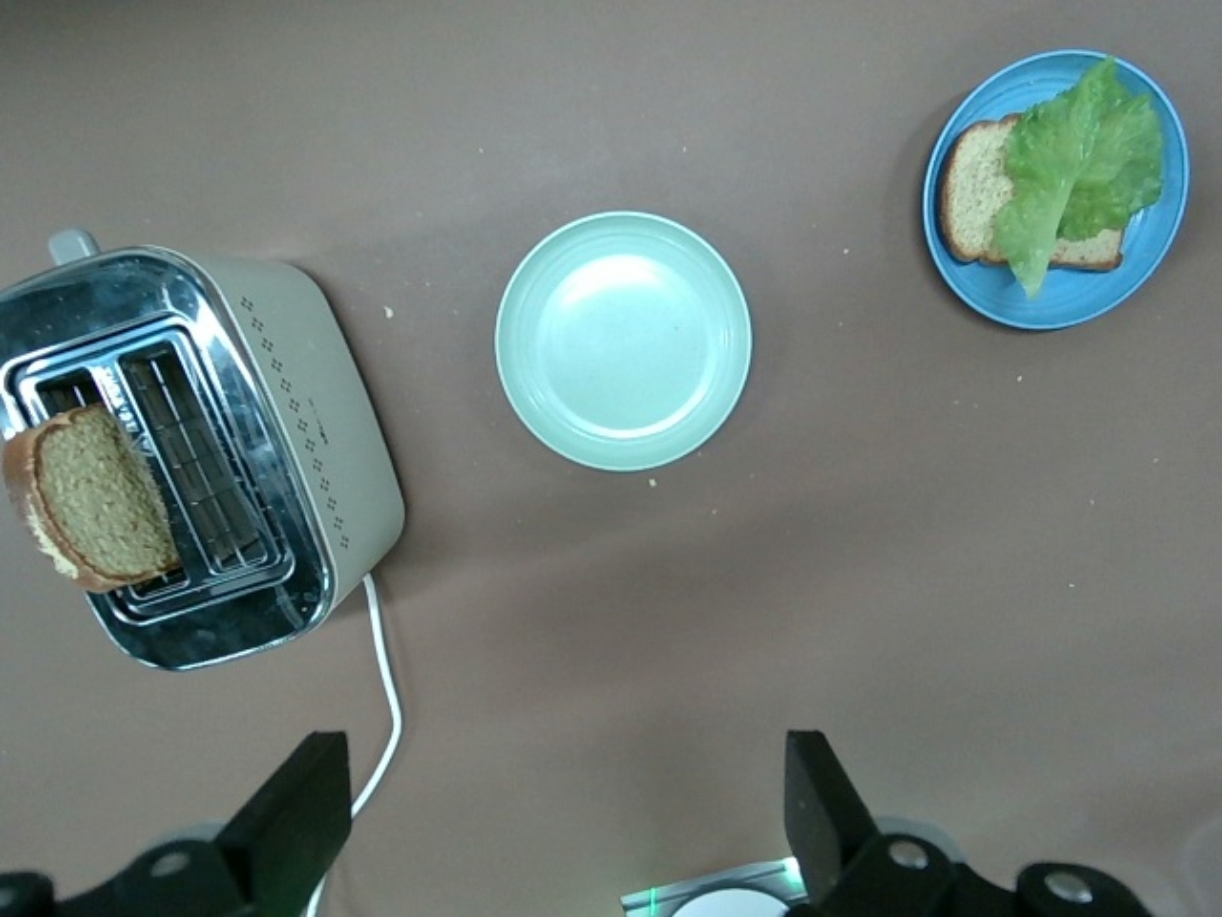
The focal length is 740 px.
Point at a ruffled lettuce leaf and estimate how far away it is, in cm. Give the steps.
Position in the image: (1083, 151)
Endpoints: (995, 231), (1151, 109)
Span in pixels = sqrt((1151 - 995)^2 + (231 - 109)^2) = 198 px
Physical span ≈ 13.6 cm
Distance from the camera = focal length * physical span / span in pixels = 740 * 13.6 / 198 = 50.8 cm
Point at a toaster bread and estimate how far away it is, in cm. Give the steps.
Position in the image: (83, 488)
Endpoints: (50, 421), (127, 583)
Span in pixels = sqrt((127 - 50)^2 + (583 - 421)^2) = 179 px
Physical span ≈ 9.9 cm
Distance from the camera = focal length * physical span / span in pixels = 740 * 9.9 / 179 = 40.9 cm
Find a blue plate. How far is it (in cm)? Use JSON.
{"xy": [1072, 297], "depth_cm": 57.6}
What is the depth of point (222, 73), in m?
0.553
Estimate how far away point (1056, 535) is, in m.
0.631
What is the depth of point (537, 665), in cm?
65.8
